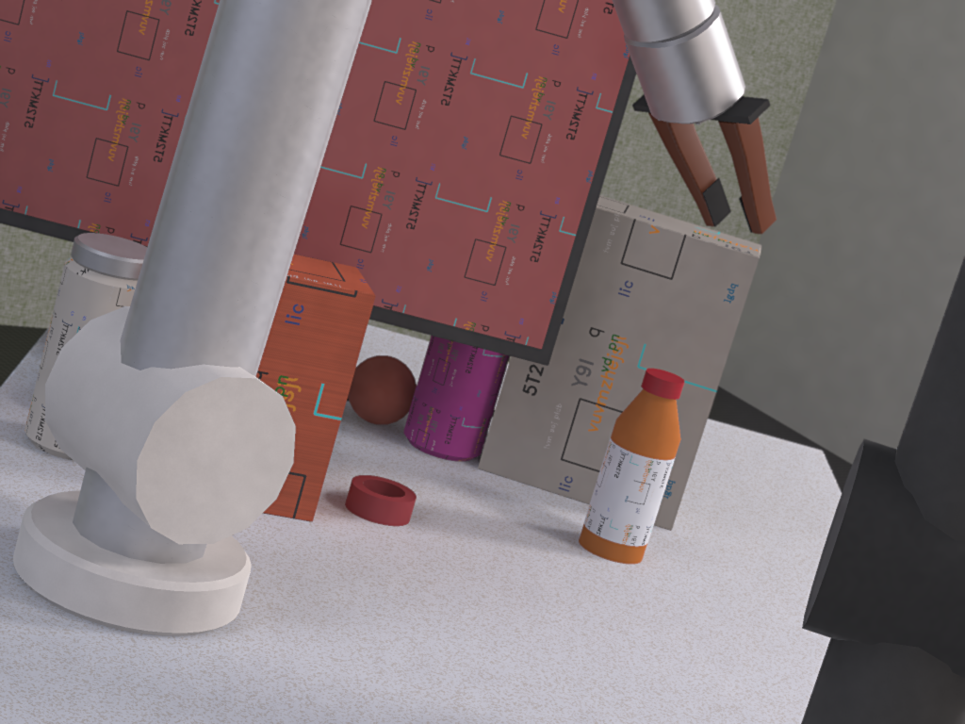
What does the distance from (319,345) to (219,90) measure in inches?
12.02

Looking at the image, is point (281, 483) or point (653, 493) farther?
point (653, 493)

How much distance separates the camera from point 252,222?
1310mm

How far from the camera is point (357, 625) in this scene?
1449 mm

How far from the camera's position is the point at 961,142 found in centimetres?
505.9

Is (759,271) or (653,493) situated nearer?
(653,493)

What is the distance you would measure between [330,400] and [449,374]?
0.24 metres

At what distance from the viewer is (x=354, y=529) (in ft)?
5.31

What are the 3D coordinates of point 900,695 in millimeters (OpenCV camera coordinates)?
(223, 178, 1223)

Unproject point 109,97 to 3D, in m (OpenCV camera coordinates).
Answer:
(-0.275, -0.195, 1.690)

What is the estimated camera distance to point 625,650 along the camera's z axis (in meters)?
1.54

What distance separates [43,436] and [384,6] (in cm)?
40.1

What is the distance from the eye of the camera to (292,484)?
1.59 metres

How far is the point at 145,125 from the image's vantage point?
5.567ft

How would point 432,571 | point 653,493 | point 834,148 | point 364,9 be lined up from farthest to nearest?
point 834,148
point 653,493
point 432,571
point 364,9

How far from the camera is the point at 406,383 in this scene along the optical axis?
184.9 cm

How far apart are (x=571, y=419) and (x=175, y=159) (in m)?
0.57
